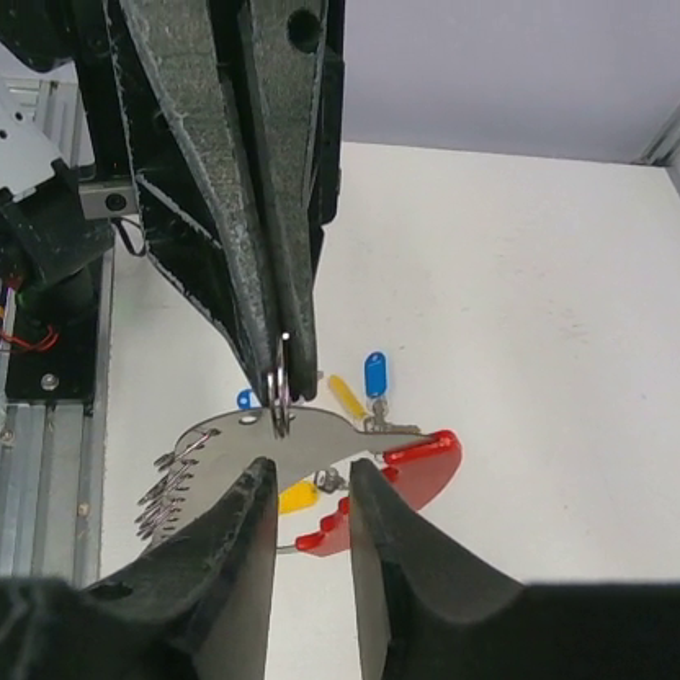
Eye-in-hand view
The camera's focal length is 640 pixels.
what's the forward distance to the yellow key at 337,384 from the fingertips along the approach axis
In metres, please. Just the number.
0.295

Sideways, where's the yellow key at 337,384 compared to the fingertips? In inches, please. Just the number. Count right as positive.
0.7

